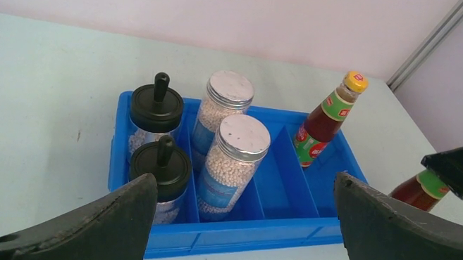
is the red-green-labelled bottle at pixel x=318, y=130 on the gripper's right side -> yes
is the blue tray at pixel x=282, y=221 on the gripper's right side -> yes
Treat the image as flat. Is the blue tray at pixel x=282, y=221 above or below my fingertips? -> The blue tray at pixel x=282, y=221 appears below the fingertips in the image.
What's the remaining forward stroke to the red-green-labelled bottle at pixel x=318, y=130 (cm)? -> That'd be 22.5 cm.
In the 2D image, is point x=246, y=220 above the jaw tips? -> No.
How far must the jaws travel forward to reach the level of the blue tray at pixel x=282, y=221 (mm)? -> That'd be 76 mm.
